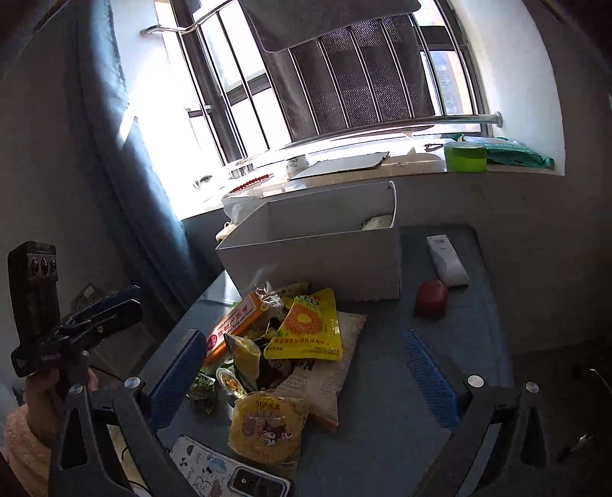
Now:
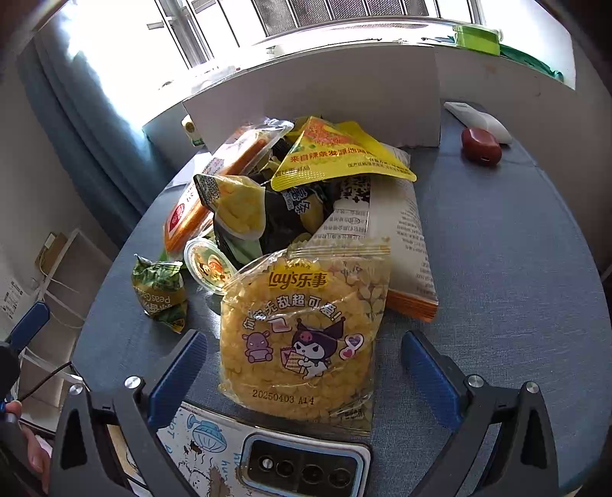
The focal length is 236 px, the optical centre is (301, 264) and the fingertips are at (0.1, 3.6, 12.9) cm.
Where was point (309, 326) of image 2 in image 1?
[270, 424]
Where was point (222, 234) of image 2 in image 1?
[237, 371]
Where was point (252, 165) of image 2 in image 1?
[259, 324]
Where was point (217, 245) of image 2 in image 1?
[235, 375]
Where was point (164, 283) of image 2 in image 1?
[203, 387]
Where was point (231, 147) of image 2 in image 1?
[247, 309]
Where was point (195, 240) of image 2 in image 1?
[223, 369]
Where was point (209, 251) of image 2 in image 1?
[230, 376]
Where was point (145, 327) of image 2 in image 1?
[189, 405]
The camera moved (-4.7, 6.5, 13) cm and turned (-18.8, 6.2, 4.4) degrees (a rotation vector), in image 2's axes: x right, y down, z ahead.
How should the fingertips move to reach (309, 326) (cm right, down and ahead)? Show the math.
Same point in image 1: (270, 424)
Lens distortion: too large to triangulate
Depth ≈ 10.0 cm
Right of the camera = (x - centre x) * depth / focal length = (309 - 301) * 10.0 / 236 = 0.3 cm
Down from the camera = (y - centre y) * depth / focal length = (326 - 264) * 10.0 / 236 = 2.6 cm
From the fingertips = (right, down, depth) - fingertips = (0.3, 2.6, 10.0) - (0.1, 3.6, 12.9) = (0.2, -1.0, -2.9) cm
Would the fingertips close on that exact spot? maybe
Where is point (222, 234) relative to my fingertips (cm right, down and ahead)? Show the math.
Same point in image 1: (237, 371)
Lens distortion: too large to triangulate
Depth ≈ 13.5 cm
Right of the camera ≈ -4.8 cm
Down from the camera ≈ -1.8 cm
From the fingertips = (right, down, depth) - fingertips = (-4.8, -1.8, 13.5) - (0.1, 3.6, 12.9) = (-4.9, -5.4, 0.6) cm
Would the fingertips close on that exact spot? no
